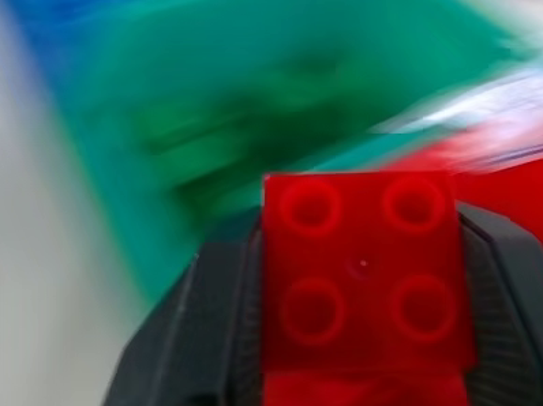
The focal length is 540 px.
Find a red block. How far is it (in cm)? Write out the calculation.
Pixel: (364, 282)
Edge pixels: (366, 173), (368, 370)
Size in pixels = √((368 − 366)² + (370 − 173)²) = 197 px
True size ≈ 3.0 cm
Depth = focal length × true size ÷ size in pixels = 540 × 3.0 ÷ 197 = 8.2 cm
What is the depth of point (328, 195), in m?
0.086
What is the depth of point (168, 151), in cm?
21.4
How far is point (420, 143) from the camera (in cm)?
17.3
